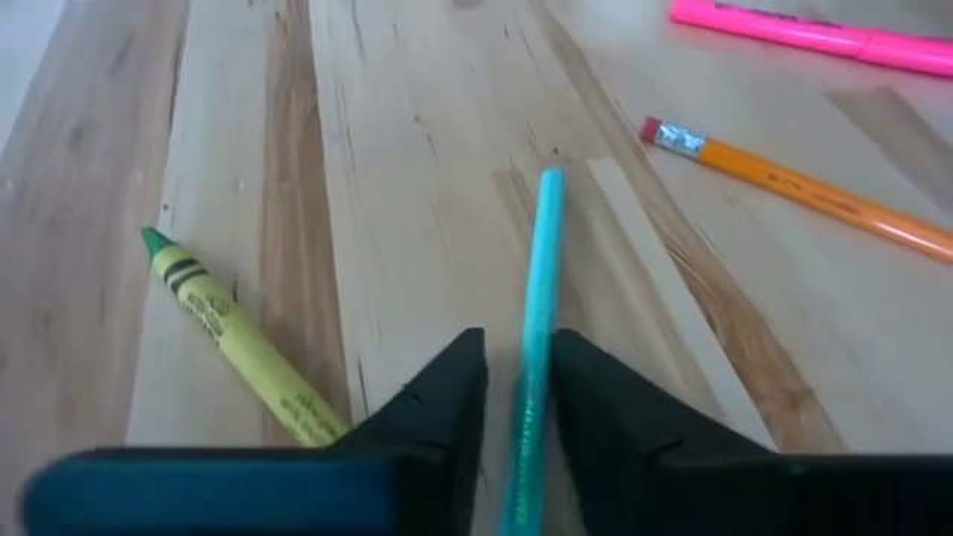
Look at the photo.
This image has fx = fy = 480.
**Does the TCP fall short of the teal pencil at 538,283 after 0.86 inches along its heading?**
no

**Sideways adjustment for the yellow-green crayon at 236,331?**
left 2.5 inches

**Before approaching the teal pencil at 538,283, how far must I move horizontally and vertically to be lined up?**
right 0.1 inches / up 0.5 inches

